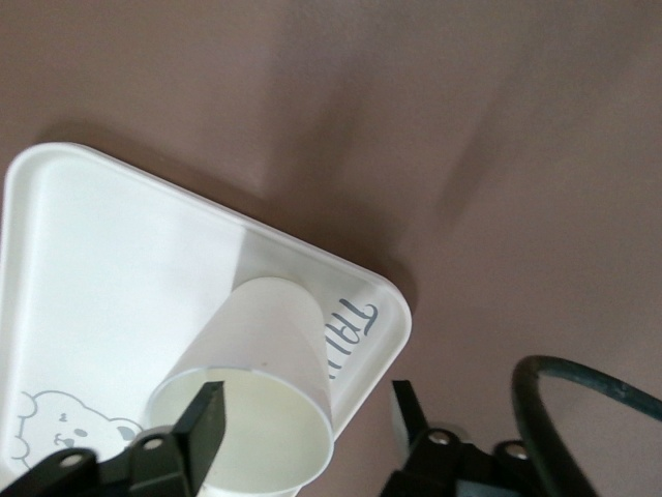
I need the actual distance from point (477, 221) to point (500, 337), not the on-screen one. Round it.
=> Looks like 8cm.
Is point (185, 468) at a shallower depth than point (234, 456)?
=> Yes
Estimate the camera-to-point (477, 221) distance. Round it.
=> Looks like 20cm.
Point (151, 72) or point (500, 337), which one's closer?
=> Should be point (151, 72).
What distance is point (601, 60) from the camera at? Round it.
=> Close to 17cm.
